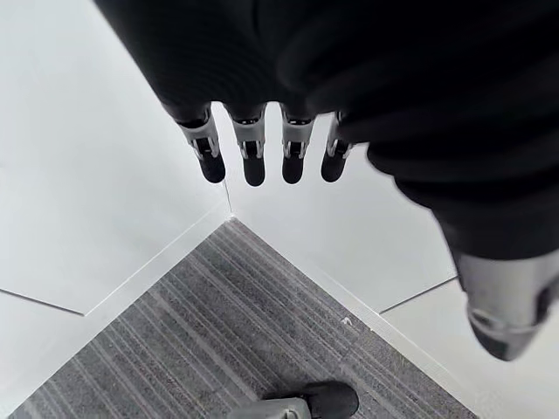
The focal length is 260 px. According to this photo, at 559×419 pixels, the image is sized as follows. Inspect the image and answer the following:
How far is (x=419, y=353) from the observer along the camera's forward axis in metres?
0.519

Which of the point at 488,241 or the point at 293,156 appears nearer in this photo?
the point at 488,241

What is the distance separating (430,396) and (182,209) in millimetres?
631

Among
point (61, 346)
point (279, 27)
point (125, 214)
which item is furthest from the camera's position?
point (61, 346)

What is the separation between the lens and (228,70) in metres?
0.070

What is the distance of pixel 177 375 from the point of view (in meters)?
0.580

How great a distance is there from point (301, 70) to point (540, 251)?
0.074m

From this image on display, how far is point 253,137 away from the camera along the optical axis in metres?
0.134

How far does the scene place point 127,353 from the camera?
0.595 metres

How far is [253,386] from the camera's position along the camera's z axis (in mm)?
575

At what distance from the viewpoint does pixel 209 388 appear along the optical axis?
0.572 meters

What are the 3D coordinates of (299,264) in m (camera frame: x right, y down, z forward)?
(0.033, 0.117, 0.645)

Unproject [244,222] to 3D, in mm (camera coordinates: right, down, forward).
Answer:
(-111, 16, 705)

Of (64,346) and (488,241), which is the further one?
(64,346)

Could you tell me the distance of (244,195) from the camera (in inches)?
22.04

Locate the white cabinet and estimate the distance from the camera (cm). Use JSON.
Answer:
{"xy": [88, 174], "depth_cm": 31.5}

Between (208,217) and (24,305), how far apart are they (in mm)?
339

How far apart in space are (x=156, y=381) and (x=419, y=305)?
1.836 feet
